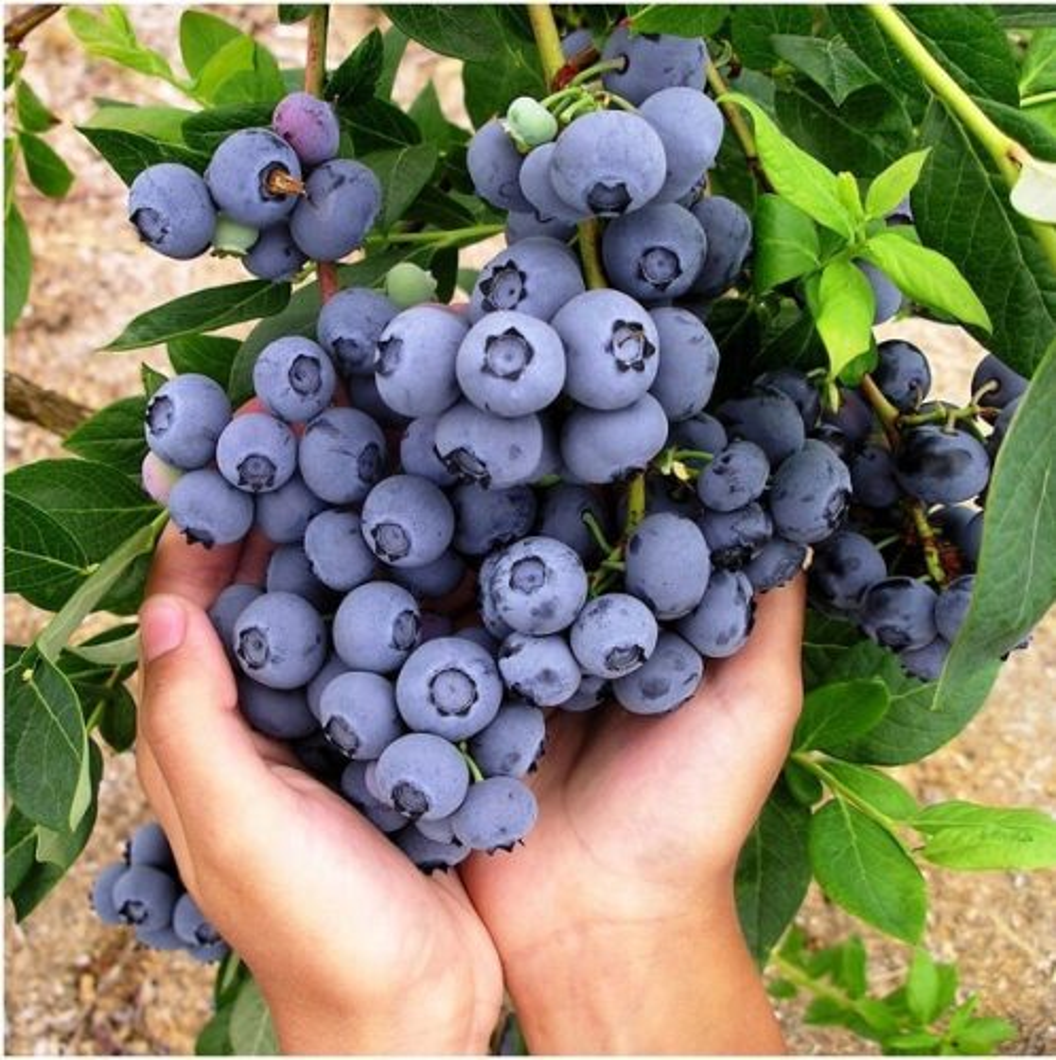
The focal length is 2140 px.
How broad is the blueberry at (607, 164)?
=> 18 mm
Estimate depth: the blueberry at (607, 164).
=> 341 mm
